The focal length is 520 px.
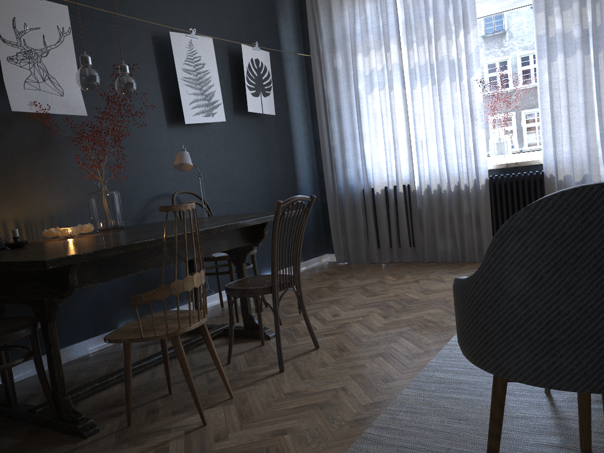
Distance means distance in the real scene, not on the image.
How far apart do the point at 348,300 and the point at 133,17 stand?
2416mm

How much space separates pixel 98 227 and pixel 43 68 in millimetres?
939

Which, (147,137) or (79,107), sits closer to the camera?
(79,107)

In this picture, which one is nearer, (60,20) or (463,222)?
(60,20)

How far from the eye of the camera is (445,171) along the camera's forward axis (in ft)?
15.3

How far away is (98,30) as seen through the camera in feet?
11.0

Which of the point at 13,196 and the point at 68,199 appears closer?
the point at 13,196

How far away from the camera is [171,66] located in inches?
153

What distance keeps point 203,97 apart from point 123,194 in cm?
106

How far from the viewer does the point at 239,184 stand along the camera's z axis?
4495 millimetres

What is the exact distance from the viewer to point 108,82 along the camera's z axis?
134 inches

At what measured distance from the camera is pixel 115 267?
2.21 metres

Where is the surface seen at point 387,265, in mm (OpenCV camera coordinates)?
(809, 293, 4965)

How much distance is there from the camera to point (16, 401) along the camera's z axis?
7.59 ft

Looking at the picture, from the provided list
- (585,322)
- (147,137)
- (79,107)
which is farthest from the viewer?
(147,137)

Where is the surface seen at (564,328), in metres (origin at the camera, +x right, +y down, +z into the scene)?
(0.56, 0.20, 1.13)

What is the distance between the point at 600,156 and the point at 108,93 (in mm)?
3565

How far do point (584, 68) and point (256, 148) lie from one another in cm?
270

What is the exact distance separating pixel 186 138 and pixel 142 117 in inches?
16.8

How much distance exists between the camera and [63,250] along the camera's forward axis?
6.58 ft

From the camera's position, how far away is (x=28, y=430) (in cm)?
214

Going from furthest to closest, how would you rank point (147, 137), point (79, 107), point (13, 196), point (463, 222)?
1. point (463, 222)
2. point (147, 137)
3. point (79, 107)
4. point (13, 196)

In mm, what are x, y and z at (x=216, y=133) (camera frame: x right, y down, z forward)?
(-700, -826, 4267)
